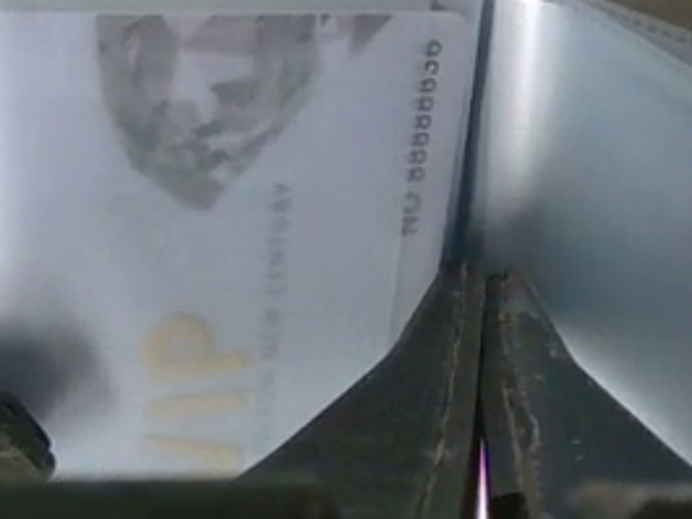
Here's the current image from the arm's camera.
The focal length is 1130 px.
estimated depth of the surface at <244, 3>:
11.7 cm
Euclidean distance the surface at <244, 3> to the surface at <223, 87>:
0.9 cm
depth reading for the surface at <659, 126>:
12.8 cm
the surface at <390, 478> camera depth:
8.1 cm
